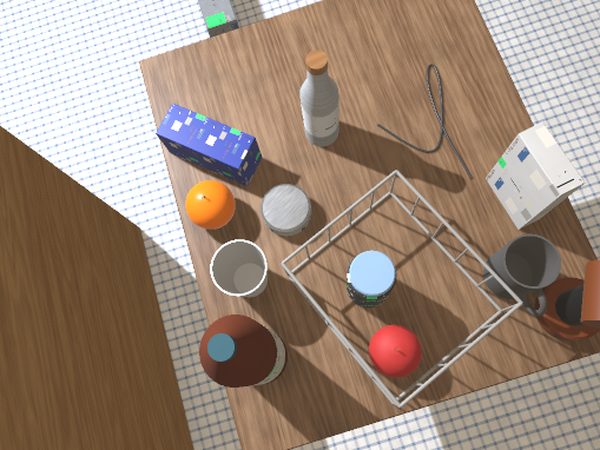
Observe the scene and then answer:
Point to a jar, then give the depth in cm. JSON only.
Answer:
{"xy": [370, 278], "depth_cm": 77.8}

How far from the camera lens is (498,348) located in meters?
0.865

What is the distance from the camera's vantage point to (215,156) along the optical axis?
35.14 inches

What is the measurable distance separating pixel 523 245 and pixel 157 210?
4.493 feet

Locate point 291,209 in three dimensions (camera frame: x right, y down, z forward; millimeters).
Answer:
(-14, -27, 913)

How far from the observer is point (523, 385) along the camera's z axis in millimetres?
1683

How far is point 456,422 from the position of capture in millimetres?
1668

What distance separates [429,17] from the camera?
103.0 centimetres

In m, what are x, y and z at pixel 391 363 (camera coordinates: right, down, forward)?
(0.135, 0.204, 0.803)

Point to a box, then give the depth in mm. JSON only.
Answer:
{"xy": [210, 144], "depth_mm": 899}

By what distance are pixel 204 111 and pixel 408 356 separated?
56.6 cm

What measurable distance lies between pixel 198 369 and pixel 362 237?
1.045 metres

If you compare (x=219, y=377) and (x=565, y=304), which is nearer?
(x=219, y=377)

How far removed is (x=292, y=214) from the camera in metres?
0.911

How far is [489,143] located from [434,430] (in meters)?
1.050

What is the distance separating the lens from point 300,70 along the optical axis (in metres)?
1.020

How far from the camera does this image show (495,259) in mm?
832

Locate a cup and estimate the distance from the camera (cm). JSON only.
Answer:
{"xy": [239, 269], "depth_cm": 92.4}

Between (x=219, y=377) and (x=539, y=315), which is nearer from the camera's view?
(x=219, y=377)

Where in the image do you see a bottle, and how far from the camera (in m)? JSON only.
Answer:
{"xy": [242, 352], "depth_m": 0.615}

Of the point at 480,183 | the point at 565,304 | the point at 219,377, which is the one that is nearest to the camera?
the point at 219,377
